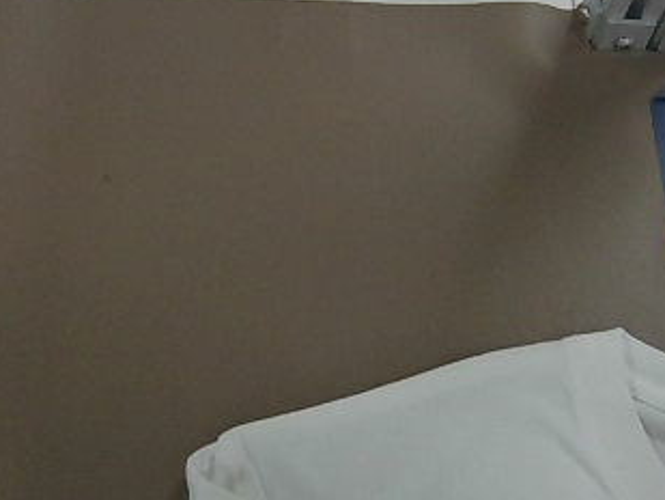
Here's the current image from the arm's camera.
By my estimate, point x=517, y=203 is 19.0 in from the camera.
Of point x=586, y=389 and point x=478, y=87, the camera is closer to point x=586, y=389.
The distance from the camera to point x=474, y=382 is 17.0 in.
